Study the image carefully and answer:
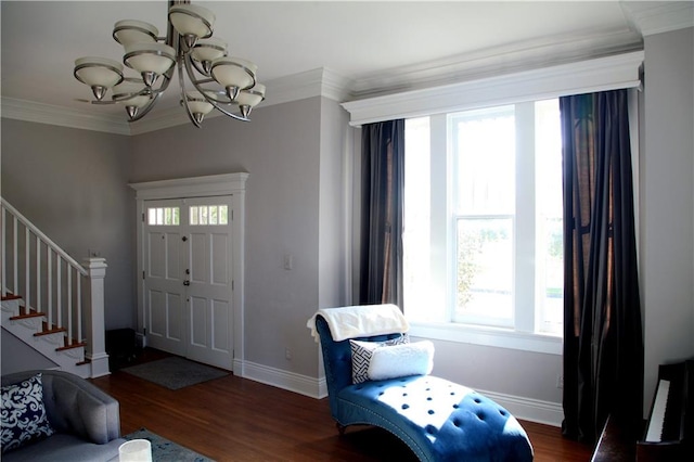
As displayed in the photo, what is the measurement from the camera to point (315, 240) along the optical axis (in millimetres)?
4238

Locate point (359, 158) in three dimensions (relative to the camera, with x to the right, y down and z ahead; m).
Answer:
(0.12, -0.69, 4.50)

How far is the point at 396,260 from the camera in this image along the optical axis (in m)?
4.19

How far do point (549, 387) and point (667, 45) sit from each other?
2448 mm

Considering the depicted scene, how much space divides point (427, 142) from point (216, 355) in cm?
312

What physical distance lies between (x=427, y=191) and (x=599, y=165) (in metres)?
1.40

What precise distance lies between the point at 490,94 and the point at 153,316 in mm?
4632

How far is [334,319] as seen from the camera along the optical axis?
3465 millimetres

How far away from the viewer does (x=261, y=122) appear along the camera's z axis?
465 cm

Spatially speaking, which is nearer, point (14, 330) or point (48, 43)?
point (48, 43)

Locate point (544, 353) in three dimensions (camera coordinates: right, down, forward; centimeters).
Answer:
(150, 92, 357)

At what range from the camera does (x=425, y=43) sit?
3.48m

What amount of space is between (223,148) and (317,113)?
1.28 metres

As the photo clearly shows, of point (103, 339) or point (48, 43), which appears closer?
point (48, 43)

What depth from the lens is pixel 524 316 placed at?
3658mm

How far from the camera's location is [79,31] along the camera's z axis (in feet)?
10.8

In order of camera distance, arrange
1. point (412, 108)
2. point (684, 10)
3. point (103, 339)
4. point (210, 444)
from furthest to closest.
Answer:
point (103, 339) > point (412, 108) > point (210, 444) > point (684, 10)

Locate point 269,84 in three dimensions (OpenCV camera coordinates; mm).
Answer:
(-723, -1370, 4398)

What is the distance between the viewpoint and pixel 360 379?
3.31m

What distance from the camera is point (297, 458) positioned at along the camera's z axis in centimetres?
309

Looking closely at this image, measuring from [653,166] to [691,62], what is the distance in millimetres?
630

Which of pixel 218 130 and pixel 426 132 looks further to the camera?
pixel 218 130

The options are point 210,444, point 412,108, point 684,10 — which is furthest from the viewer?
point 412,108
